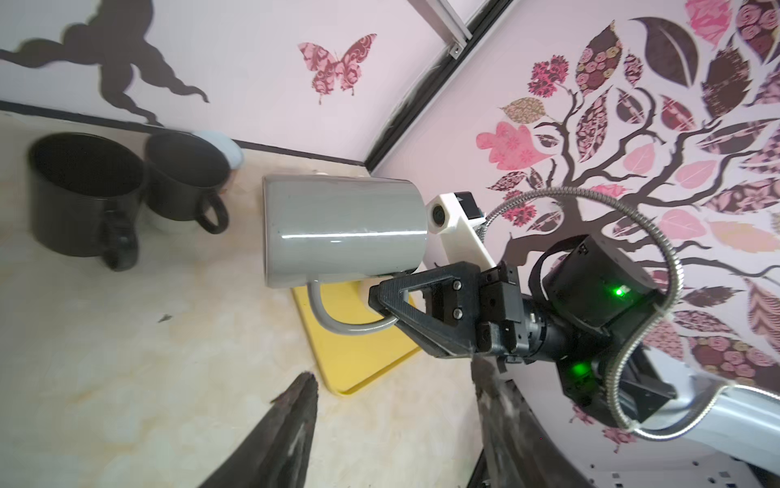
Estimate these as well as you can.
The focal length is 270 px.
### If horizontal pixel positions are counted from the image's left edge, is the mug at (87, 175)'s value larger or smaller than the gripper's?
smaller

### Stitching this image onto the left end of a panorama, would the mug sit nearer the stitch line than the far edge?
no

